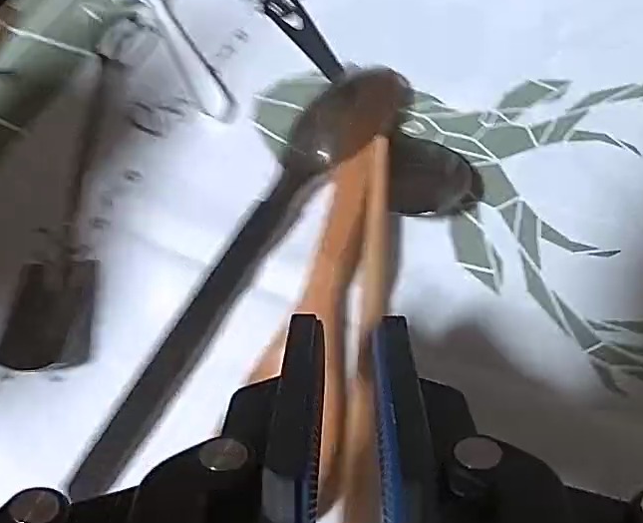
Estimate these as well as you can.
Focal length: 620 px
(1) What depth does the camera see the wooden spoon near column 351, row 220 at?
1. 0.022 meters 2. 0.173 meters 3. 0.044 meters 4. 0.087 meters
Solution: 2
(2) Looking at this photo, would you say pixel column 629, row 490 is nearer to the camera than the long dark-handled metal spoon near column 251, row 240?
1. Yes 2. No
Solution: 1
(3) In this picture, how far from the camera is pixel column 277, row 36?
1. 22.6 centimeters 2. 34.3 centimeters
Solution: 1
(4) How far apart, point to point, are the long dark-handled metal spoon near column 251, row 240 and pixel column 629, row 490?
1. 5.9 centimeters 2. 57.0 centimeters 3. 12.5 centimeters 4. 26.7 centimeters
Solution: 3
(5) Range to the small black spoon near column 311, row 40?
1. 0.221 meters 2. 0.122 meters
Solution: 1
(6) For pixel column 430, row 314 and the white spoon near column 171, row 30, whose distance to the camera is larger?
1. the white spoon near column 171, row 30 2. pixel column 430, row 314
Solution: 1
